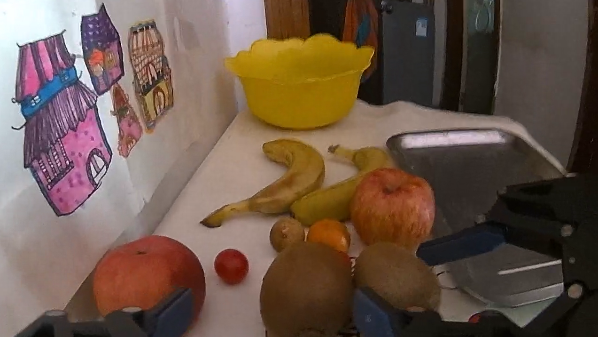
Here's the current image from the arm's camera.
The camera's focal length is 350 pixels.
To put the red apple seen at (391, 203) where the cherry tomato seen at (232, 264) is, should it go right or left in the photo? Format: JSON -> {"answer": "left"}
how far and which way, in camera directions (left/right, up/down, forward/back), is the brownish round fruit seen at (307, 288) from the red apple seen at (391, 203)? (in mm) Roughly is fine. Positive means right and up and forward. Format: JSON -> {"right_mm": -64, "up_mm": -45, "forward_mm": -57}
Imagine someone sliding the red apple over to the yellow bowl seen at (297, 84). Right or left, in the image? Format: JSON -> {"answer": "left"}
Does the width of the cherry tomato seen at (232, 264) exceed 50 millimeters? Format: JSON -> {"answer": false}
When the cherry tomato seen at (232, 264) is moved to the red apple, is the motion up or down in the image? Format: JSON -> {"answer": "up"}
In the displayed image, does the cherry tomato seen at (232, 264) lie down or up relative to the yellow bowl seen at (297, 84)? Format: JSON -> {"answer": "down"}
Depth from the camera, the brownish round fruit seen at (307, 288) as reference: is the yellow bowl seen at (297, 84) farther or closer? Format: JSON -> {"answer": "farther"}
